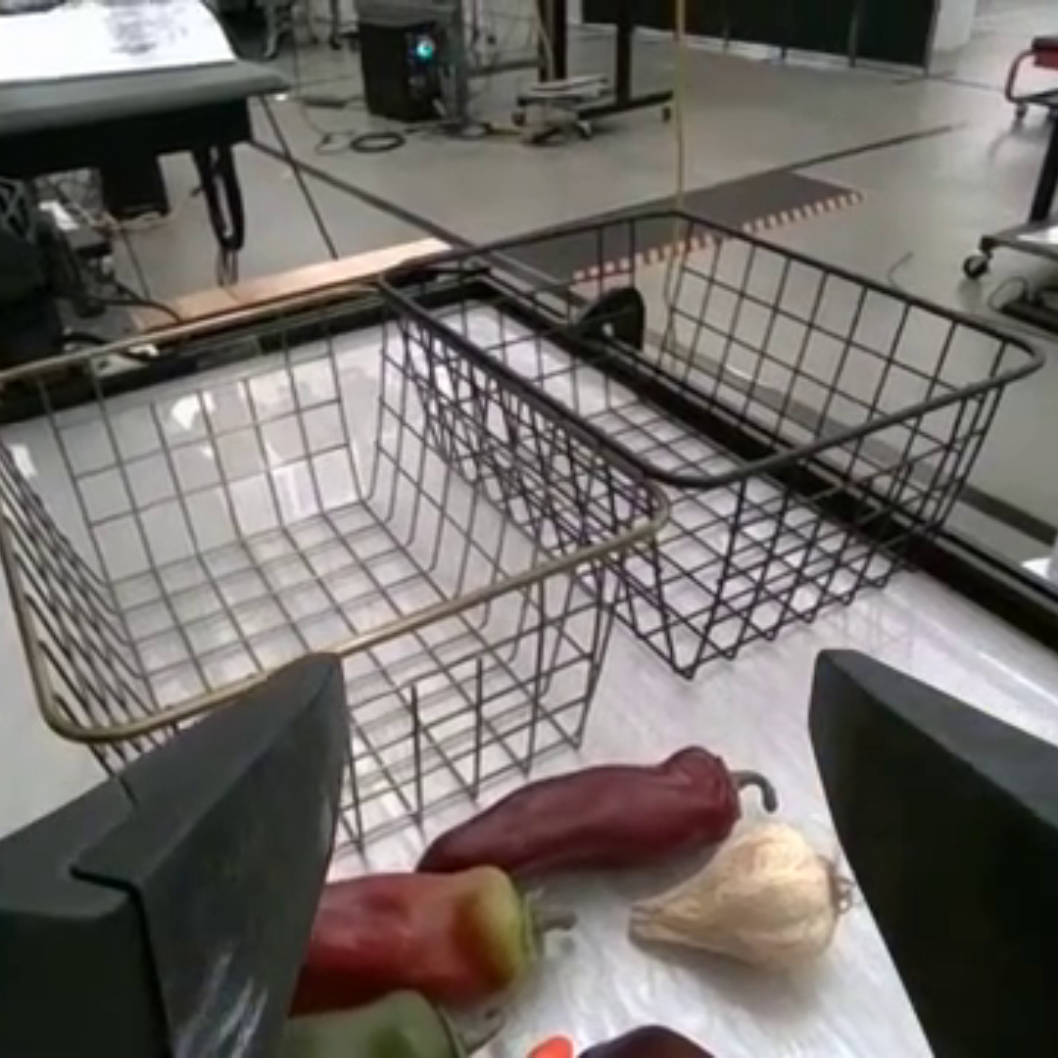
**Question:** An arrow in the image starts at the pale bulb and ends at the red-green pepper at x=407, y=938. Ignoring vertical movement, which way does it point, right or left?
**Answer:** Left

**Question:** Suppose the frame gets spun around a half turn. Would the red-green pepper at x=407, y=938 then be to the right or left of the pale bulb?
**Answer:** Right

